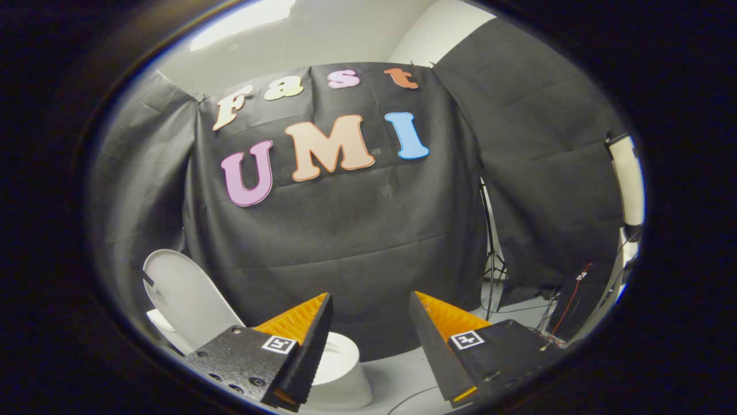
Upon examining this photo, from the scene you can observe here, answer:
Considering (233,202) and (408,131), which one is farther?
(408,131)

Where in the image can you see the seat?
(337, 351)

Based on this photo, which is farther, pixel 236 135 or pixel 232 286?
pixel 236 135

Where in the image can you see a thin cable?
[411, 397]

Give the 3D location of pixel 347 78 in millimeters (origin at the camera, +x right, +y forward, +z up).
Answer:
(-156, 808, 905)

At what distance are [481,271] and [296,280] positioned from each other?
849mm

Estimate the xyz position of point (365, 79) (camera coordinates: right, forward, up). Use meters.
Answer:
(-0.047, 0.822, 0.898)

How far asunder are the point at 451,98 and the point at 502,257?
104.4 cm

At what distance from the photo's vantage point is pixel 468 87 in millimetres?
693

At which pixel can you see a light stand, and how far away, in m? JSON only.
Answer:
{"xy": [492, 253], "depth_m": 0.762}

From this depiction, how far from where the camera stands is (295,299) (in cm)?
57.9

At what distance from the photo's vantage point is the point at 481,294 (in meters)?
0.786

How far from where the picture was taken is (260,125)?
675 mm

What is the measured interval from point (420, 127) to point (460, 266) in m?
0.767

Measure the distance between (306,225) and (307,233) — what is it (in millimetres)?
34

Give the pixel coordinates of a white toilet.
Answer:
(339, 374)

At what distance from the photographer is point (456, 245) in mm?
735

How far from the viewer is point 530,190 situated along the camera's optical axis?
22.99 inches

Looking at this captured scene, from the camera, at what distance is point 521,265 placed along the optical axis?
2.129ft

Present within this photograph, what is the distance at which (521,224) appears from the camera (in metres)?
0.655
